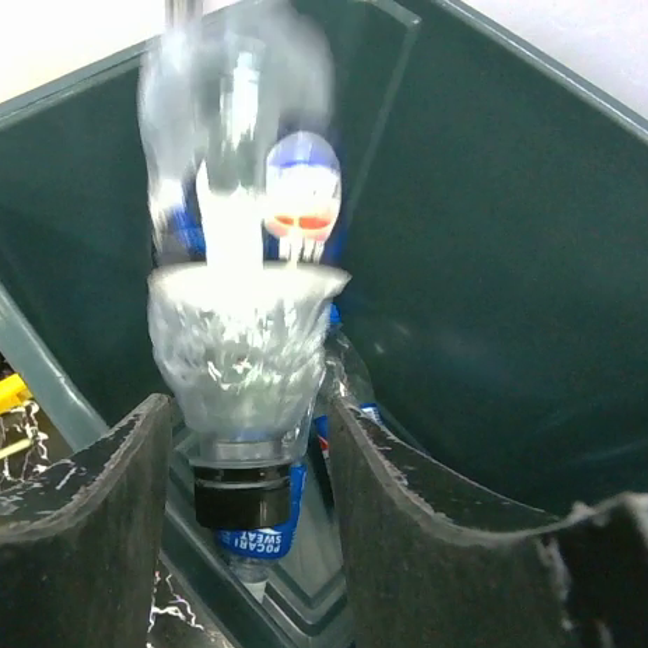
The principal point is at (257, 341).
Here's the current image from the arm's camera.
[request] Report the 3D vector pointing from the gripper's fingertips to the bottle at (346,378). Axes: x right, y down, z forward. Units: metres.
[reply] (0.080, 0.013, 0.333)
